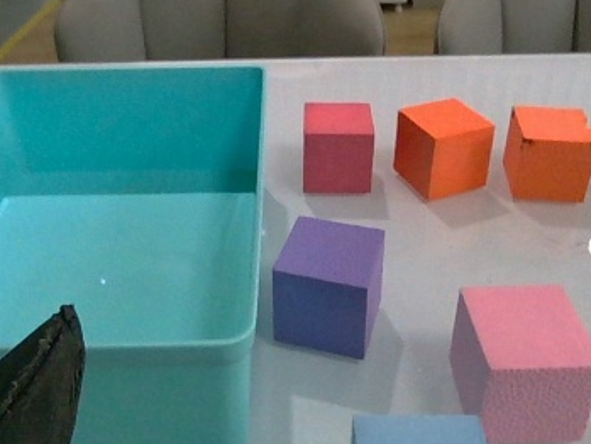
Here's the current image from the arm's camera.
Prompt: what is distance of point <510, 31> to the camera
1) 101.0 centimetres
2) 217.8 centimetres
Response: 1

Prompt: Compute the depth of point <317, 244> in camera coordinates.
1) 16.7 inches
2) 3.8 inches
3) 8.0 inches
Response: 1

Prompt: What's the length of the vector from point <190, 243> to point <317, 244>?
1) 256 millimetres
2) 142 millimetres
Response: 2

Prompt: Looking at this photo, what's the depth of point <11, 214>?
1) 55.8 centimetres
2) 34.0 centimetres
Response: 1

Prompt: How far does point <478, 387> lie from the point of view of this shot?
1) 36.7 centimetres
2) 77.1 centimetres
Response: 1

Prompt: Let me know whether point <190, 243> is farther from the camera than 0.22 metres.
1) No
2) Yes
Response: 2

